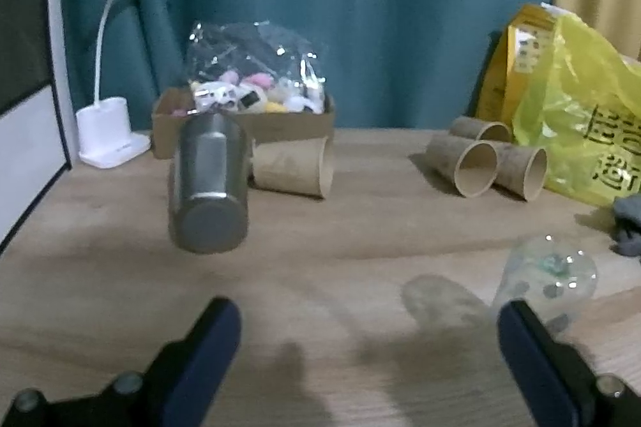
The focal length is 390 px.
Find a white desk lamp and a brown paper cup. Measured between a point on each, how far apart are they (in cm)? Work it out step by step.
White desk lamp: pixel (106, 140), depth: about 47.8 cm
Brown paper cup: pixel (475, 163), depth: about 51.6 cm
Difference in the image plane: about 52.8 cm
Depth difference = 51.6 - 47.8 = 3.8 cm
Total distance = sqrt(difference in the image plane^2 + depth difference^2) = sqrt(52.8^2 + 3.8^2) = 52.9 cm
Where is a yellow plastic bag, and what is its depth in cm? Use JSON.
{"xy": [621, 126], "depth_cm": 48.8}
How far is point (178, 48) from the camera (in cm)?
51.2
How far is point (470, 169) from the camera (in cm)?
52.2
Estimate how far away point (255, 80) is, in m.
0.520
